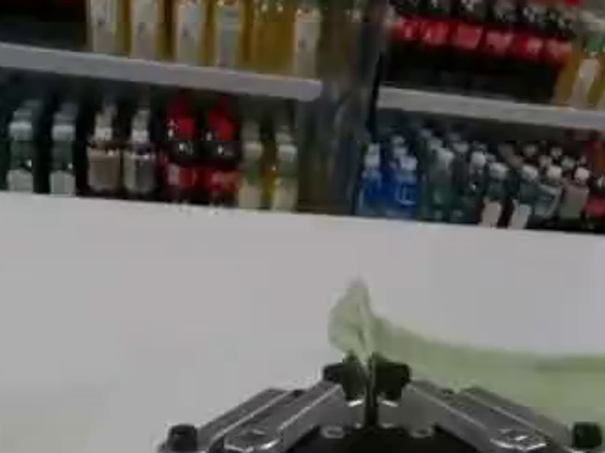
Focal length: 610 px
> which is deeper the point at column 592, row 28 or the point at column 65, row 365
The point at column 592, row 28
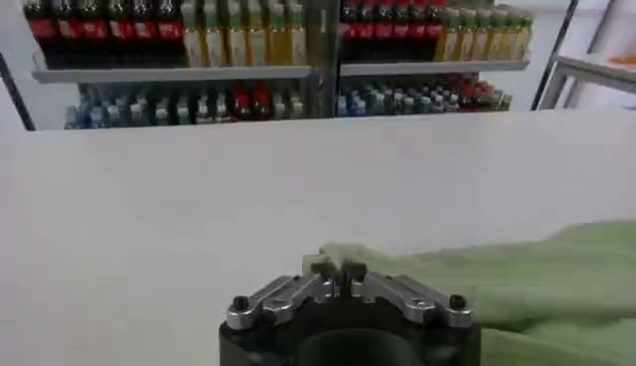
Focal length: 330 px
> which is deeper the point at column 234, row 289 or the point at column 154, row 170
The point at column 154, row 170
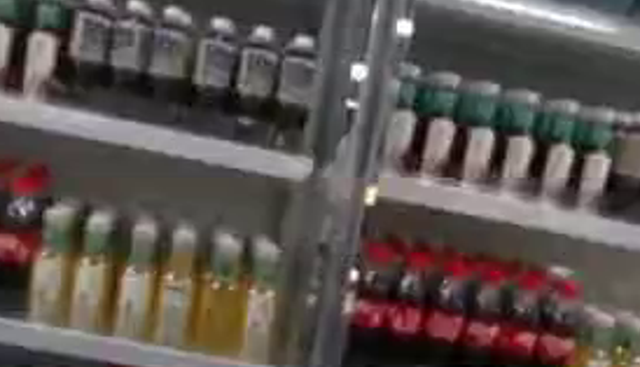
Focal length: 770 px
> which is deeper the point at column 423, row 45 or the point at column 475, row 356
The point at column 423, row 45
